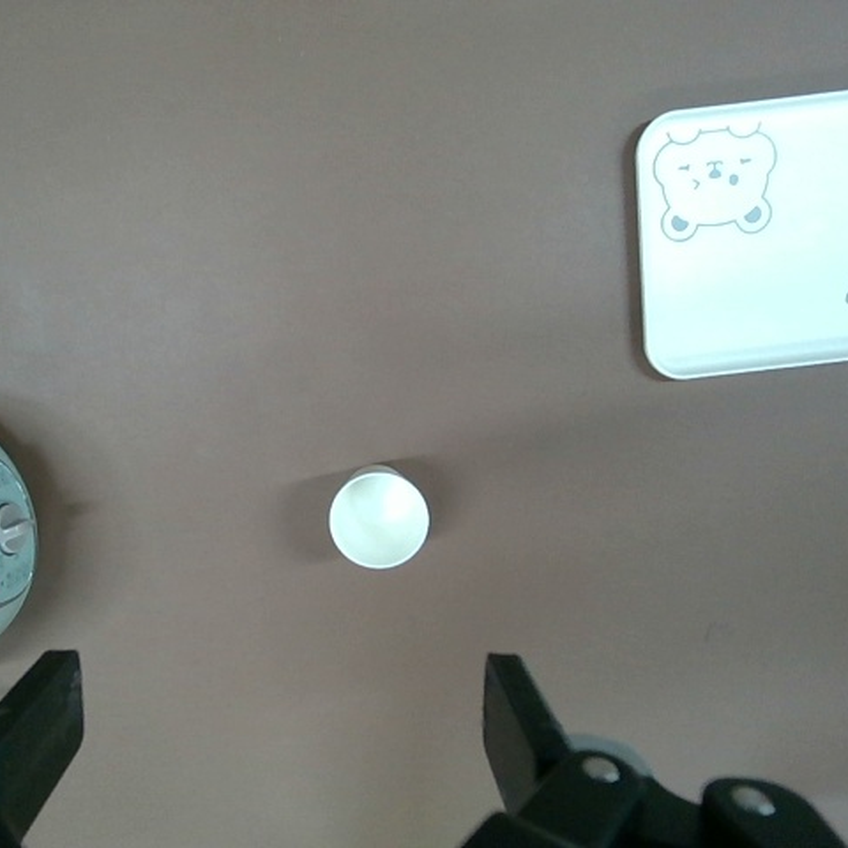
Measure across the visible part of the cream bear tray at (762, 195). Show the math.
Actual size ~ 22.1 cm
Edges: (759, 104), (772, 368)
Size in the image = sqrt((772 - 759)**2 + (368 - 104)**2) = 264 px
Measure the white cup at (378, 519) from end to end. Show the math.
Actual size ~ 7.8 cm
Edges: (344, 554), (412, 485)
Size in the image = sqrt((412 - 344)**2 + (554 - 485)**2) = 97 px
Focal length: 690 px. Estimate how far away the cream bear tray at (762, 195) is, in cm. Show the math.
Distance = focal length * actual size / size in the image = 690 * 22.1 / 264 = 57.8 cm
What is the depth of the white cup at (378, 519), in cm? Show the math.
Distance = focal length * actual size / size in the image = 690 * 7.8 / 97 = 55.5 cm
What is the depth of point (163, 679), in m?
0.644
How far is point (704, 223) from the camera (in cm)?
57.8
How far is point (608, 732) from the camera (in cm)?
64.8
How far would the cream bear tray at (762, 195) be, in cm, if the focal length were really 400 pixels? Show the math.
Distance = focal length * actual size / size in the image = 400 * 22.1 / 264 = 33.5 cm
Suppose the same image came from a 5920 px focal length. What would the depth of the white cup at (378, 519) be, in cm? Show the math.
Distance = focal length * actual size / size in the image = 5920 * 7.8 / 97 = 476.0 cm
